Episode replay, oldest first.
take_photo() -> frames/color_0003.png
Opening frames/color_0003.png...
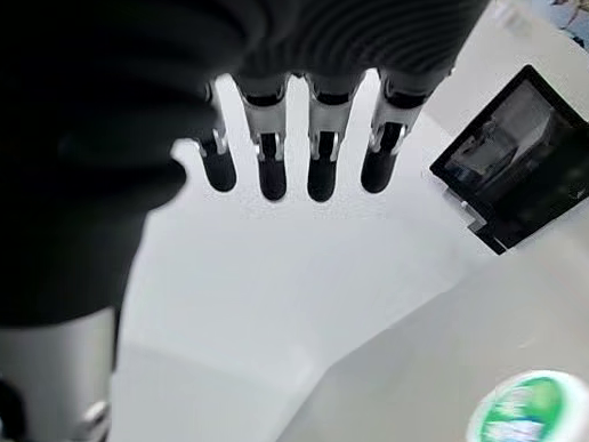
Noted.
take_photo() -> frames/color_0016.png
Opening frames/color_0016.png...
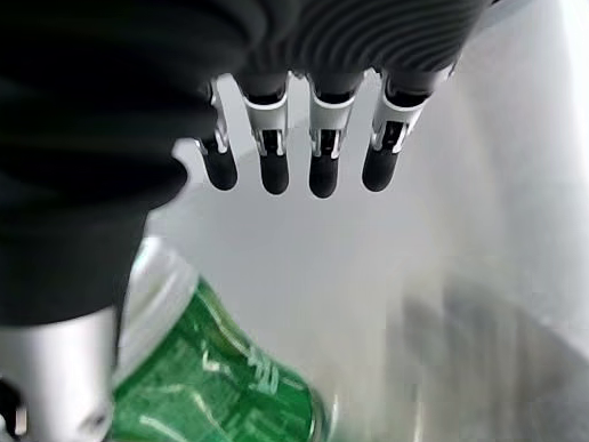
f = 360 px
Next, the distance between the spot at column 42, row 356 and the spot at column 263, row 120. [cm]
around 11.0 centimetres
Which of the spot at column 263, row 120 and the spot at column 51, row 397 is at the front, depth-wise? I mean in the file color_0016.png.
the spot at column 51, row 397
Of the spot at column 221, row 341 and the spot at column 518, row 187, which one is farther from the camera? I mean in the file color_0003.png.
the spot at column 518, row 187
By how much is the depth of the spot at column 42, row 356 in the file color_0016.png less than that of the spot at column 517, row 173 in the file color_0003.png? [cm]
105.3 centimetres
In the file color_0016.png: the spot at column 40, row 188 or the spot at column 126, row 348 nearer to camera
the spot at column 40, row 188
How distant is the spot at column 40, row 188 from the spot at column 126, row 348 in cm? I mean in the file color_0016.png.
around 11.2 centimetres
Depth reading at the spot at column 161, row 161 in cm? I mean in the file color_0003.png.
around 5.7 centimetres
